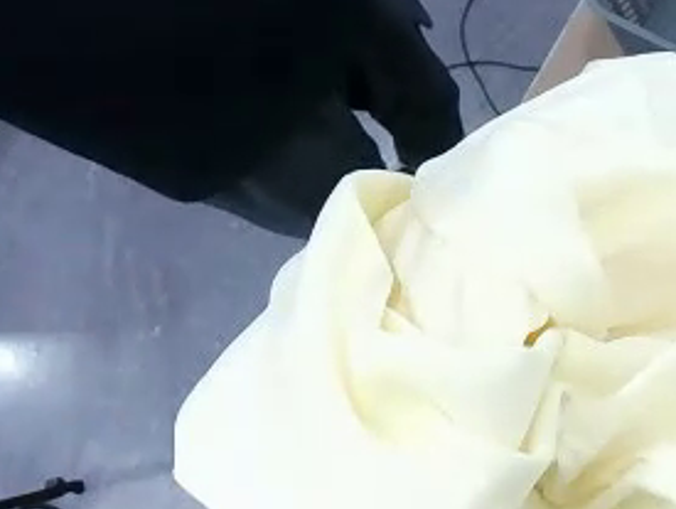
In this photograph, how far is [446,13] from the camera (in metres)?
1.688

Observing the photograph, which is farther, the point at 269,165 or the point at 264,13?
the point at 269,165

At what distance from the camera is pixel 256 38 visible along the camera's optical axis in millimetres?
706

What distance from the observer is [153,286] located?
6.045 ft

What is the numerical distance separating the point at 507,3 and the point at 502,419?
5.353 ft

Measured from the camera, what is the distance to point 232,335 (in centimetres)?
174.3

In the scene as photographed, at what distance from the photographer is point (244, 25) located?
0.682m

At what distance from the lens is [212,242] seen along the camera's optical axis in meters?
1.793

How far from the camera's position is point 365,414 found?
124 mm

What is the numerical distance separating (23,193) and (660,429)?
6.850 ft

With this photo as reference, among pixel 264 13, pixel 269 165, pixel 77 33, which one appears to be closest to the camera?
pixel 77 33

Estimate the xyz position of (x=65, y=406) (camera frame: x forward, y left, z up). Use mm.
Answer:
(1902, 609, -332)

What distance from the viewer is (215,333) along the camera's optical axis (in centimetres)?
176.2

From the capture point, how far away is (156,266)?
6.054 feet

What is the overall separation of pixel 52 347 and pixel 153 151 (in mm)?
1344

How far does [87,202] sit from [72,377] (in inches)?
15.29

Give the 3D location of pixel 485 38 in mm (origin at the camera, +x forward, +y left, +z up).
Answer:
(1650, -276, 414)

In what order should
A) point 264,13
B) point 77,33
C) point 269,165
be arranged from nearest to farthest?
point 77,33 < point 264,13 < point 269,165

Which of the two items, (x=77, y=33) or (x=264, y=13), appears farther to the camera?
(x=264, y=13)

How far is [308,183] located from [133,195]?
105.5cm

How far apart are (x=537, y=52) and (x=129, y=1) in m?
1.160

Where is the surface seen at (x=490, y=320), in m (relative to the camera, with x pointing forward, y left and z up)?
(0.130, -0.023, -0.010)
